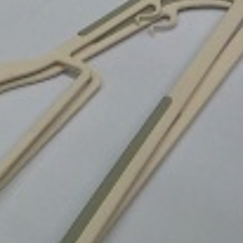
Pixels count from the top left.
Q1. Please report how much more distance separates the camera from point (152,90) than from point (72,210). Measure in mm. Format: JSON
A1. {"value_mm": 71}

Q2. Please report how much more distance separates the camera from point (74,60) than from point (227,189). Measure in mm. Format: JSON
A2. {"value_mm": 56}

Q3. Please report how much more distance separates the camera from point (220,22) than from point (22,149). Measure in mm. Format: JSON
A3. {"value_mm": 103}

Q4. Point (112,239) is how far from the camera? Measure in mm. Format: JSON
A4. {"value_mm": 247}

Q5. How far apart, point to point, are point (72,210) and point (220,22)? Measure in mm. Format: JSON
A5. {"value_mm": 190}

